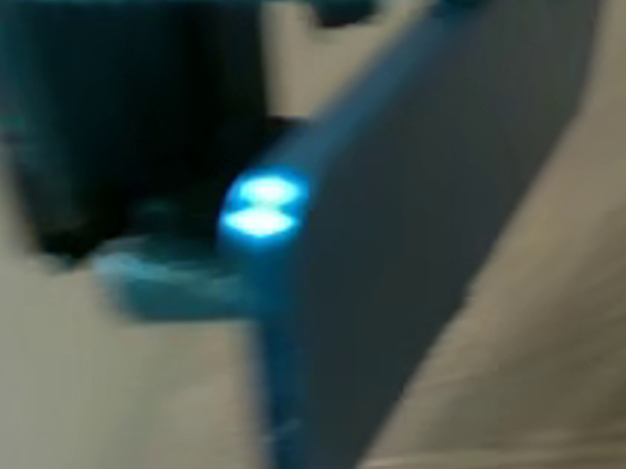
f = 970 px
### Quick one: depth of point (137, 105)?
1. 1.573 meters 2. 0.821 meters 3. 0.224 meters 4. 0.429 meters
3

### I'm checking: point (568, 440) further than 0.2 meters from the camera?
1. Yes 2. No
1

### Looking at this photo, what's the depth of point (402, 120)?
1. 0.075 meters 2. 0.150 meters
2

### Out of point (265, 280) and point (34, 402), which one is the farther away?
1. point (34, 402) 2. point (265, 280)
1

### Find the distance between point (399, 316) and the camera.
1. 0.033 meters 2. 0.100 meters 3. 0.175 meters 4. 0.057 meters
3

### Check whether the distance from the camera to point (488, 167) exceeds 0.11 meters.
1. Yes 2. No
1

